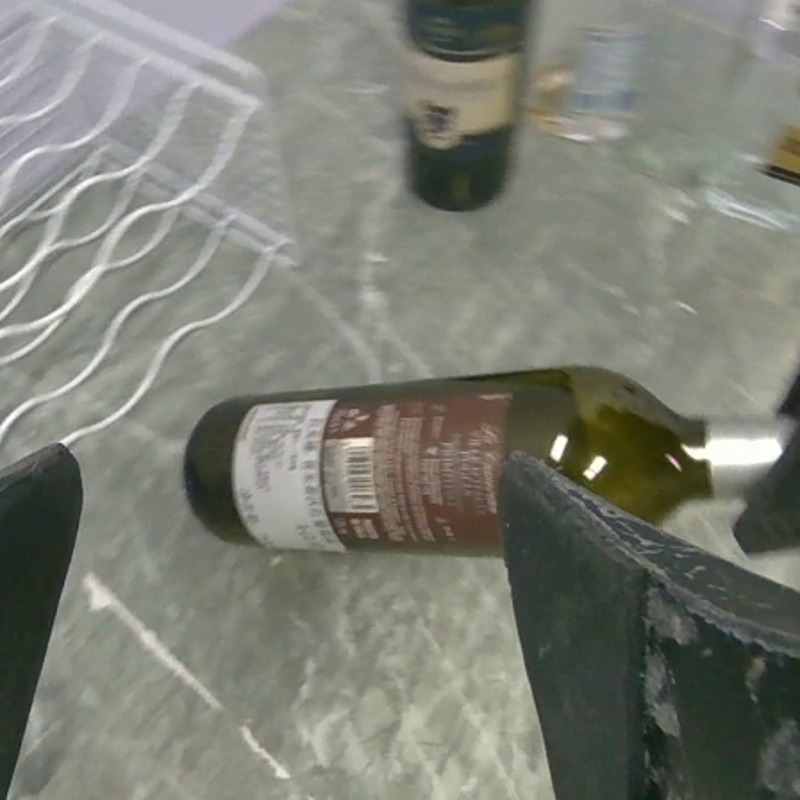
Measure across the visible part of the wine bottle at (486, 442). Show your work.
Physical span ≈ 6.1 cm
Opposite edges: (480, 376), (496, 550)
Span in the image = √((496 - 480)² + (550 - 376)²) = 175 px
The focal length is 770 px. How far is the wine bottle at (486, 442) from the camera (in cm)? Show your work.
Distance = focal length · physical span / span in the image = 770 · 6.1 / 175 = 26.8 cm
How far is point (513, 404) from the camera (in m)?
0.26
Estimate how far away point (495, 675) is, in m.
0.35
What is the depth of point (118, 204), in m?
0.54
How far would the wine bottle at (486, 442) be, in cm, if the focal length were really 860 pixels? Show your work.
Distance = focal length · physical span / span in the image = 860 · 6.1 / 175 = 30.0 cm
